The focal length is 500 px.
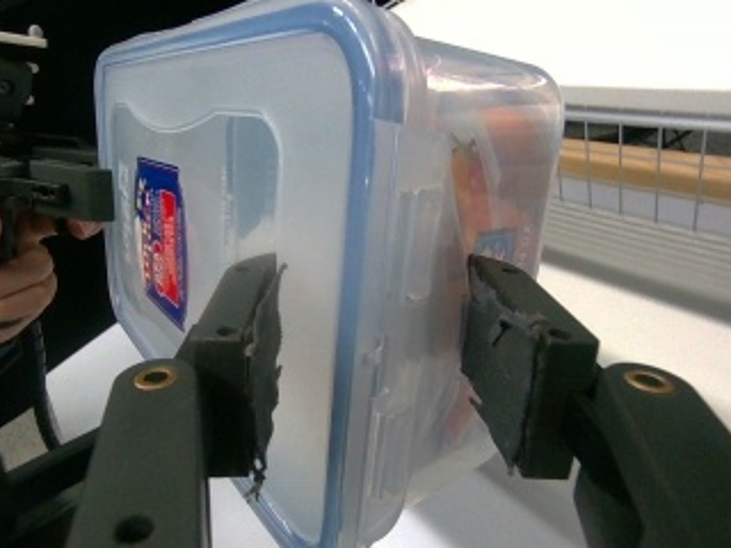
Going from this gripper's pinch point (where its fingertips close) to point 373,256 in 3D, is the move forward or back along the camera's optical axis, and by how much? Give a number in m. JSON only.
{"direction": "back", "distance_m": 0.031}

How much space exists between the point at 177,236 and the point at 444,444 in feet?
0.386

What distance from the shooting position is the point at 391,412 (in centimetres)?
9.3

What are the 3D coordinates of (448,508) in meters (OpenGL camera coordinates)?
(0.047, -0.135, -0.290)

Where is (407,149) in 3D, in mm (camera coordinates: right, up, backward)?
(6, 19, -78)

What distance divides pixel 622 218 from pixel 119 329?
51.2cm

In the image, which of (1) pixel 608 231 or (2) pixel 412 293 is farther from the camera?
(1) pixel 608 231

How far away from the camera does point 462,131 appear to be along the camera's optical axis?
0.097 m

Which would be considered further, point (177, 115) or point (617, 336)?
point (617, 336)

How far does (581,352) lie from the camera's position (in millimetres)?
75

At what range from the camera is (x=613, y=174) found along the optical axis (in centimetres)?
44.8

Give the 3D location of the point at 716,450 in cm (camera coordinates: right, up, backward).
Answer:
(3.9, -2.0, -6.0)

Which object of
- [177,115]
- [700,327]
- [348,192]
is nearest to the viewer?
[348,192]

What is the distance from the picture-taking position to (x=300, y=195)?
0.092 meters

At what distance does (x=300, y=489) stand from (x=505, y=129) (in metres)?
0.086

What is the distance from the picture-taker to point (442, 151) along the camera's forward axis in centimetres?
8.3

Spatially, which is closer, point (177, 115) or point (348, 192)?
point (348, 192)

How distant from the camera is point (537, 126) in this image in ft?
0.402

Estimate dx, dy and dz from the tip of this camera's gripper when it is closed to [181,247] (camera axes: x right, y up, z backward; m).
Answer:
(-0.066, 0.016, -0.063)

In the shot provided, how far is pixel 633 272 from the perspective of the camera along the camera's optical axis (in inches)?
14.24

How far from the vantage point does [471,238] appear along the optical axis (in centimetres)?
11.0

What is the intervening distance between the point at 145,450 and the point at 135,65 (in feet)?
0.586

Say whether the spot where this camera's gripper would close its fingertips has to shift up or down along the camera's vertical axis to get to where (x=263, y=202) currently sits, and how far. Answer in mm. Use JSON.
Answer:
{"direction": "up", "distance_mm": 22}

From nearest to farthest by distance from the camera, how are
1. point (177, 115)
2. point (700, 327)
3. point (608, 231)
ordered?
point (177, 115), point (700, 327), point (608, 231)

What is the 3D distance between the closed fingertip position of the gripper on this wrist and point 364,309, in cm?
2.9

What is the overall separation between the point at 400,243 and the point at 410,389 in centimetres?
3.0

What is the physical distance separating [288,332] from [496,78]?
7.0 cm
